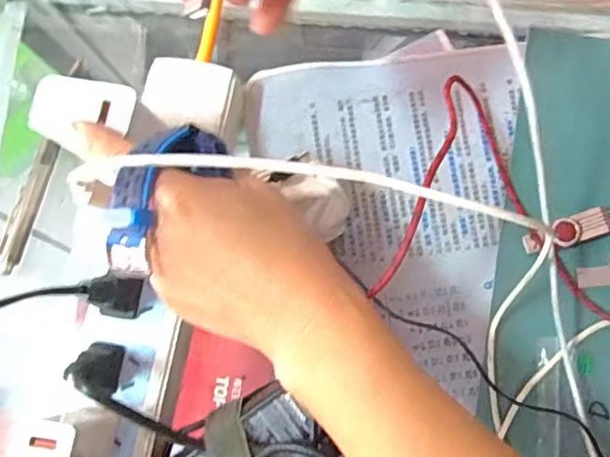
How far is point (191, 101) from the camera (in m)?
0.336
